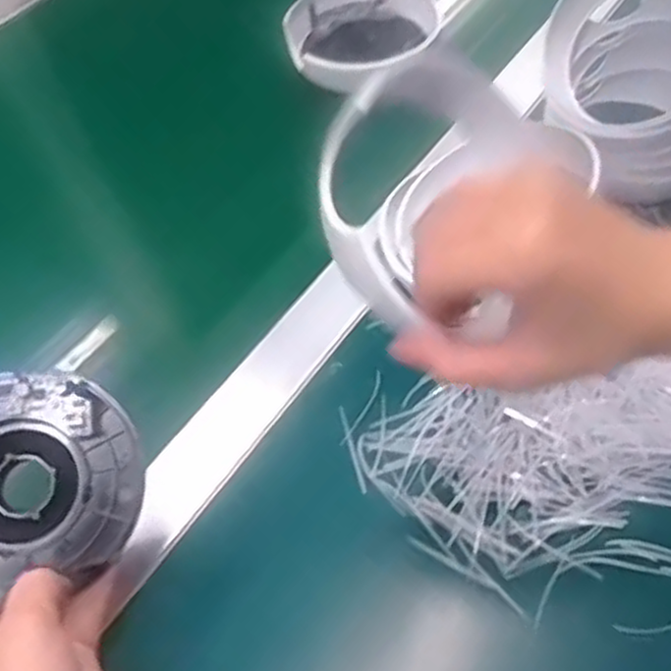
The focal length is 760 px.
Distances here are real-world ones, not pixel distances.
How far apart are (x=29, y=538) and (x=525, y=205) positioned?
10.20 inches

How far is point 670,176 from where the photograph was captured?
18.31 inches

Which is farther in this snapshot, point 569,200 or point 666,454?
point 666,454

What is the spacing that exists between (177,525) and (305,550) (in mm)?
63

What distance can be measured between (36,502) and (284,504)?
0.373 feet

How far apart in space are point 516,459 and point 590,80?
29.5 centimetres

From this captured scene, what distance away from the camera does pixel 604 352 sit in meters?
0.264

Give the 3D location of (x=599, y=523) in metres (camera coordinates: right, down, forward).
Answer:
(0.131, 0.092, 0.371)

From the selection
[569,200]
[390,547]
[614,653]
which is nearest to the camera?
[569,200]

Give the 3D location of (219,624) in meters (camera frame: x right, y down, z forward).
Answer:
(-0.052, 0.131, 0.360)

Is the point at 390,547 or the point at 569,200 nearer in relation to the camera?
the point at 569,200

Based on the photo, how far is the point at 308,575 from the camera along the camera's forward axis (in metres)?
0.374

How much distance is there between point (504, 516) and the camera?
377mm

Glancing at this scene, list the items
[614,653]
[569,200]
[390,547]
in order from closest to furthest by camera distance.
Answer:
[569,200] → [614,653] → [390,547]

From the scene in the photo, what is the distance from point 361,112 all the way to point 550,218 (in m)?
0.082

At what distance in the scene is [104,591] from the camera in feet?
1.156

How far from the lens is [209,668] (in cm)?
34.9

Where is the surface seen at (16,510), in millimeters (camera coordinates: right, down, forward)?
(-140, 77, 355)

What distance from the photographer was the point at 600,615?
0.351 m

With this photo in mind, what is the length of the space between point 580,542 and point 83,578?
9.05 inches

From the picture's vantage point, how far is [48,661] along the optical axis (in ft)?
0.958

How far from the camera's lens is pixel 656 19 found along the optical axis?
48.1 centimetres
